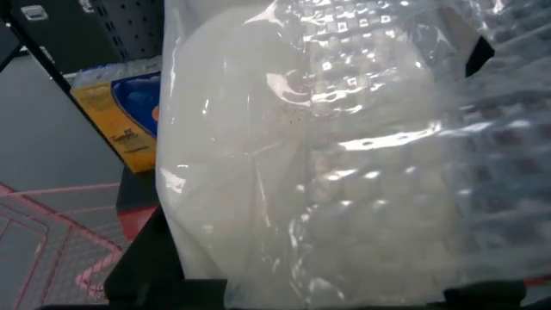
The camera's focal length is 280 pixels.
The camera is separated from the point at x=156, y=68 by 32 centimeters.
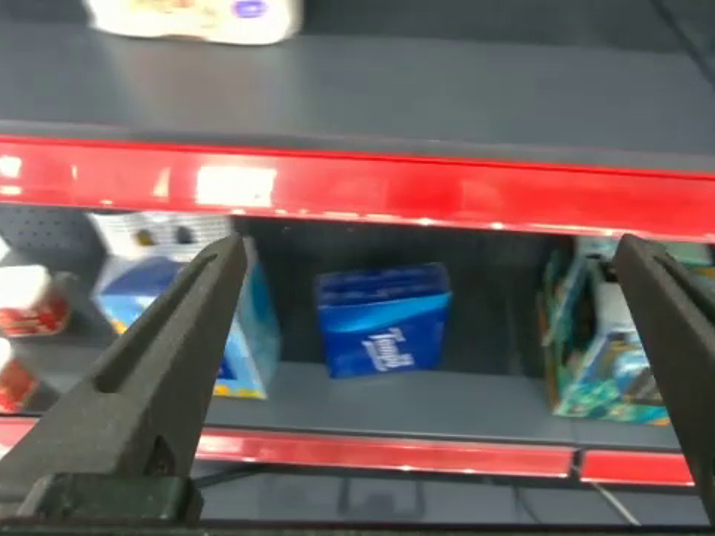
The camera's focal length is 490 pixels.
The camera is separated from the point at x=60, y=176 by 31 centimeters.
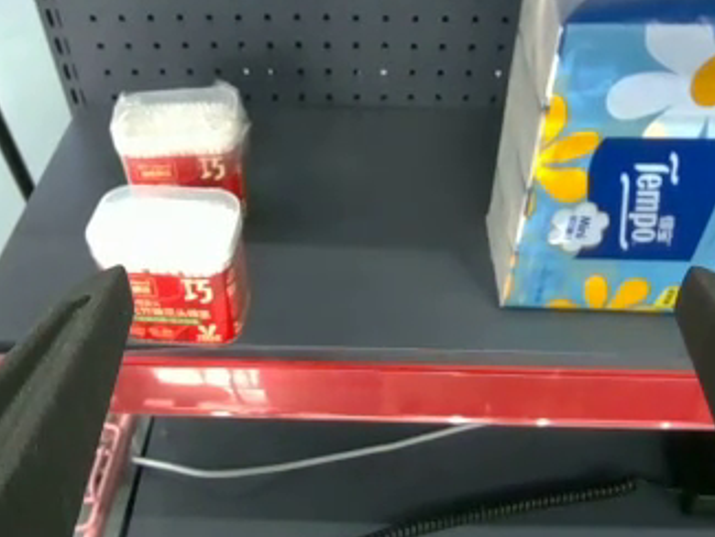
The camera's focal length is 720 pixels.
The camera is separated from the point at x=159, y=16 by 65 centimeters.
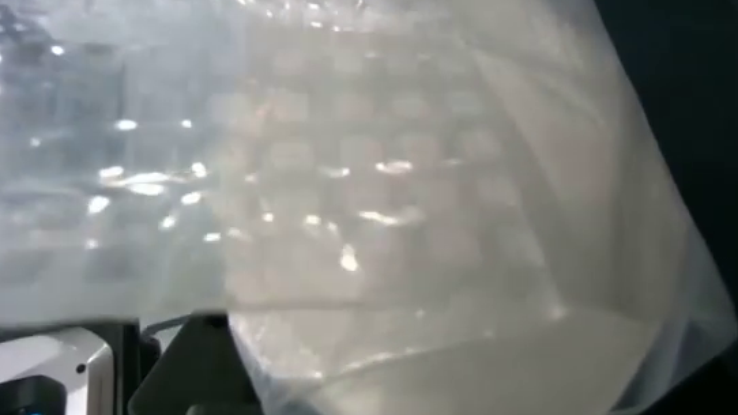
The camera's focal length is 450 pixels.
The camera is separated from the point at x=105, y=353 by 38 centimeters.
